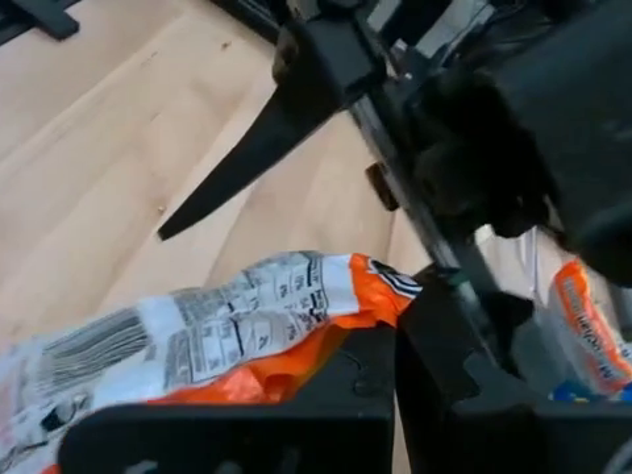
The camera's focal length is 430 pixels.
In this image, the depth of the surface at (124, 136) is roughly 0.322 meters.
Given the surface at (62, 145) and the surface at (346, 181), the farther one from the lens is the surface at (346, 181).
The distance of the surface at (124, 136) from the surface at (57, 256) is about 0.106 meters.
The z-distance from the camera to the surface at (219, 256) is 0.309 meters.
Of the two, the surface at (257, 79) and the surface at (57, 256), the one nearest the camera is the surface at (57, 256).
The depth of the surface at (208, 71) is 0.403 meters.
